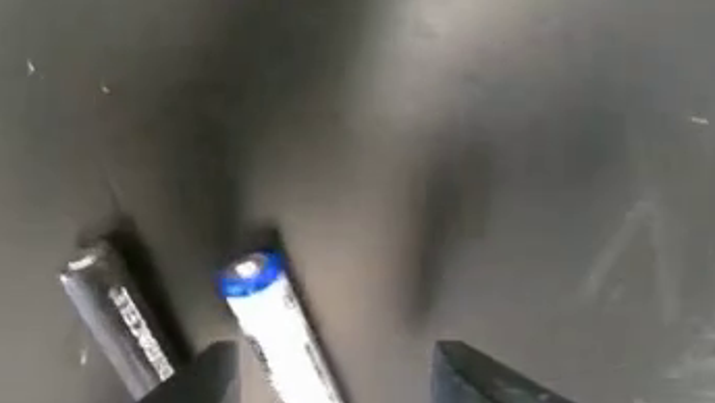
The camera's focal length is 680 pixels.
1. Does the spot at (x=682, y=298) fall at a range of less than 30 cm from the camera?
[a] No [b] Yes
[b]
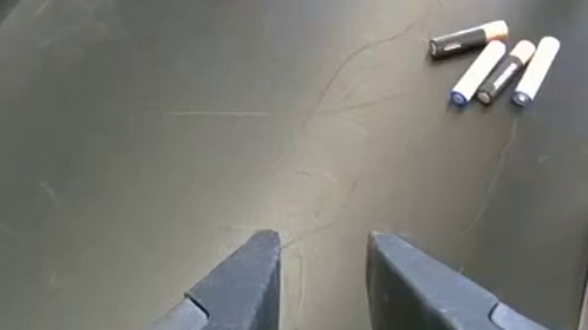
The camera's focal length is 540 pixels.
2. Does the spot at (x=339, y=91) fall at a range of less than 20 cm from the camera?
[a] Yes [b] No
[b]
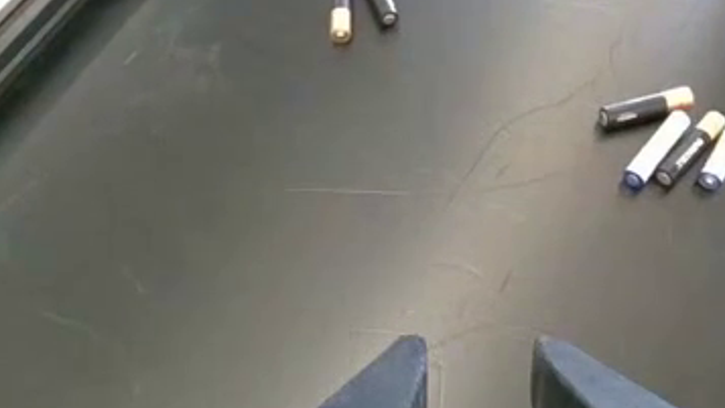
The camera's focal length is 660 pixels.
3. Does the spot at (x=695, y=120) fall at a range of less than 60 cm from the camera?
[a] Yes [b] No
[a]
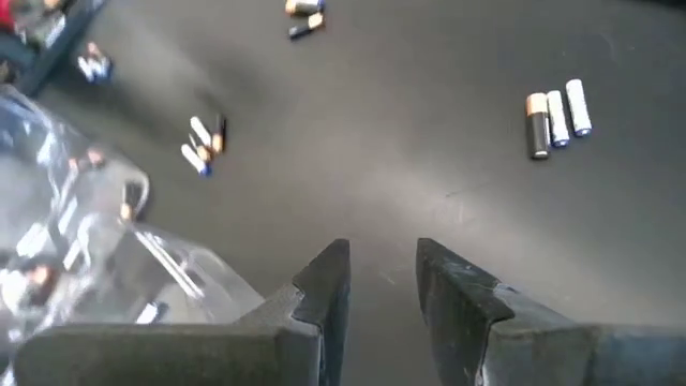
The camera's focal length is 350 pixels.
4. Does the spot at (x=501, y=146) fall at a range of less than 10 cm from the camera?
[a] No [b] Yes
[a]
